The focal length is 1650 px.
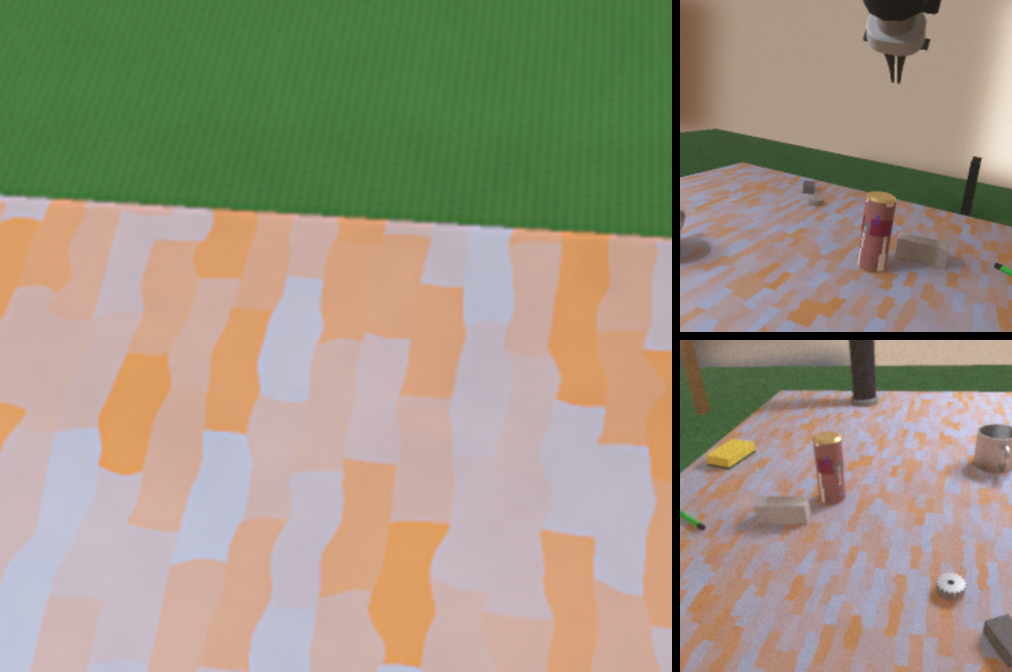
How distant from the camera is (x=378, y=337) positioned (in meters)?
0.58

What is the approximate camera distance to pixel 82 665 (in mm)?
494

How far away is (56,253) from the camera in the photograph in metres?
0.62

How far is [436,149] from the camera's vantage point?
1.89 m

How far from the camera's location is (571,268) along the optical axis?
0.60 m
